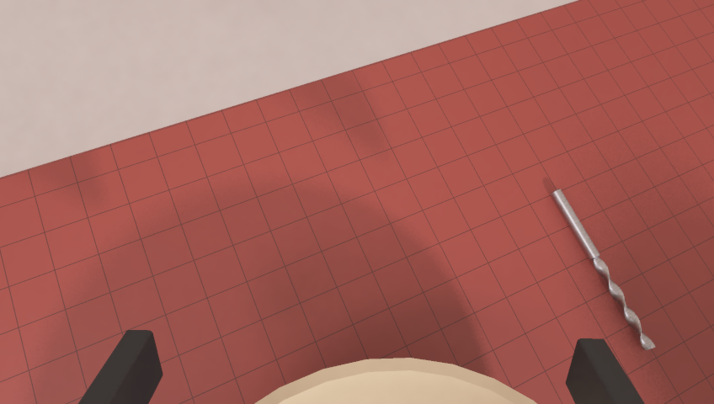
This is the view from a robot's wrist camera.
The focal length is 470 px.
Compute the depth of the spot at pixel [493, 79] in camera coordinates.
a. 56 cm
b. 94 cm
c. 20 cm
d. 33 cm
c
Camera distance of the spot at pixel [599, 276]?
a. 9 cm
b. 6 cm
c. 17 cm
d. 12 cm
c
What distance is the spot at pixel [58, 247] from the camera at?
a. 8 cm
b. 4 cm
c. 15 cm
c
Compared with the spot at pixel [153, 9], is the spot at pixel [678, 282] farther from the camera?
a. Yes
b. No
b
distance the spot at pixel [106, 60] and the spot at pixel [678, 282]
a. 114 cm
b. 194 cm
a
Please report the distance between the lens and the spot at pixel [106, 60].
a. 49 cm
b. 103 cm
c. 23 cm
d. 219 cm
b
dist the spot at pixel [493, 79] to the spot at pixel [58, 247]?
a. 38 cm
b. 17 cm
b
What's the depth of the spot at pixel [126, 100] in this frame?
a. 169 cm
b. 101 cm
b
